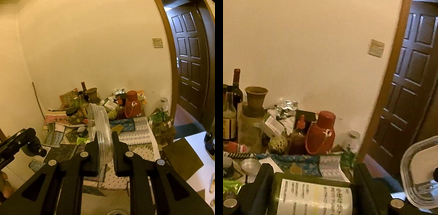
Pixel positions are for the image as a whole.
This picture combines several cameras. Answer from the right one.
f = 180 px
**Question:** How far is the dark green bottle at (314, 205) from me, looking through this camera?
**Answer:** About 8.6 centimeters.

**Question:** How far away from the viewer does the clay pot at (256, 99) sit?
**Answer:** About 55.9 centimeters.

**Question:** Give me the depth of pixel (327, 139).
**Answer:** About 62.6 centimeters.

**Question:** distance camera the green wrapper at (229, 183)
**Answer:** About 42.9 centimeters.

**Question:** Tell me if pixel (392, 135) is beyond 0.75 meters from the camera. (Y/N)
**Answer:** Y.

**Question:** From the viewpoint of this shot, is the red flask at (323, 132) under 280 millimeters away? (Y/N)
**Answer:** N.

